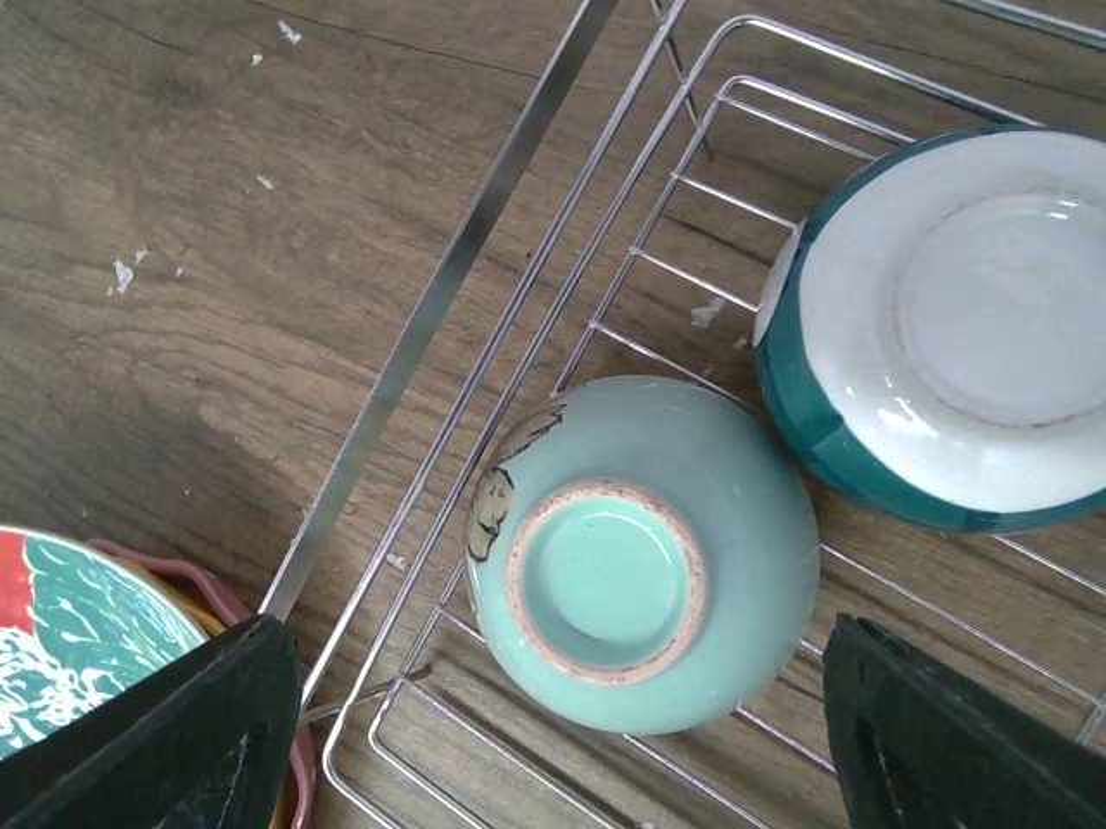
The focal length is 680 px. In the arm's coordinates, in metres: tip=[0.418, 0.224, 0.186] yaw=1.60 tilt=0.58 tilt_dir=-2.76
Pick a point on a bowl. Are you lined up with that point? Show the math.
Bowl: pixel (643, 534)
Spot straight below the gripper: (627, 578)
Gap right in the picture ≈ 0.004 m
Gap up in the picture ≈ 0.012 m
Picture right, in the arm's axes = (cos(yaw), sin(yaw)) = (cos(1.60), sin(1.60)) = (-0.029, 1.000)
Picture up, in the arm's axes = (-sin(yaw), cos(yaw)) = (-1.000, -0.029)
Move = gap right × picture right + gap up × picture up = 0.004 × (-0.029, 1.000) + 0.012 × (-1.000, -0.029) = (-0.012, 0.004) m
Target = tip + move = (0.418, 0.224) + (-0.012, 0.004) = (0.406, 0.228) m
Distance to move = √((-0.012)² + 0.004²) = 0.013 m
Lined up (within 0.02 m)? 0.013 < 0.02, so yes
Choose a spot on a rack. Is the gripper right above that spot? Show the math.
Rack: pixel (773, 113)
Spot straight below the gripper: (627, 578)
Gap right in the picture ≈ 0.047 m
Gap up in the picture ≈ 0.166 m
Picture right, in the arm's axes = (cos(yaw), sin(yaw)) = (cos(1.60), sin(1.60)) = (-0.029, 1.000)
Picture up, in the arm's axes = (-sin(yaw), cos(yaw)) = (-1.000, -0.029)
Move = gap right × picture right + gap up × picture up = 0.047 × (-0.029, 1.000) + 0.166 × (-1.000, -0.029) = (-0.167, 0.042) m
Target = tip + move = (0.418, 0.224) + (-0.167, 0.042) = (0.251, 0.266) m
Distance to move = √((-0.167)² + 0.042²) = 0.172 m
Lined up (within 0.02 m)? 0.172 ≥ 0.02, so no
